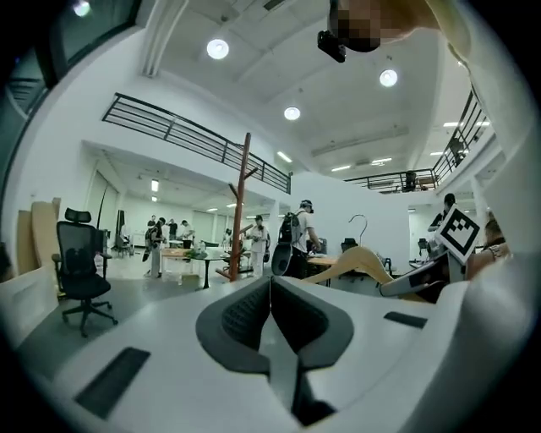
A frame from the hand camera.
### Taking depth into account, what's the distance between the point at x=355, y=214 and the point at x=329, y=156? Roughly is fine.
approx. 17 feet

### Taking depth into account, what's the distance between the point at x=357, y=112 and the point at x=208, y=253? Roughly is fine.
approx. 23 feet

### Taking depth into account, what's the distance between the point at x=328, y=139 and the point at x=304, y=134? Roughly is fine.
approx. 4 feet

